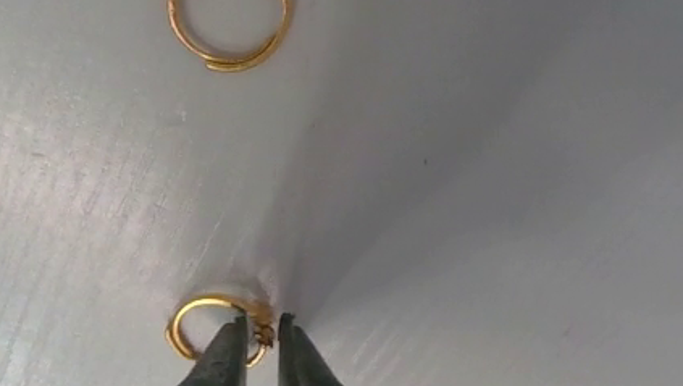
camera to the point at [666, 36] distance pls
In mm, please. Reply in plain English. Along the camera's viewing axis, the point at [666, 36] is 132 millimetres out.
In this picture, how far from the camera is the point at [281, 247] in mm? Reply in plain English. The distance between the lens and the point at [281, 247] is 142 millimetres.
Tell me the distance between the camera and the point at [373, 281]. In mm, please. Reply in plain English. Measured from the camera, the point at [373, 281] is 147 millimetres away.
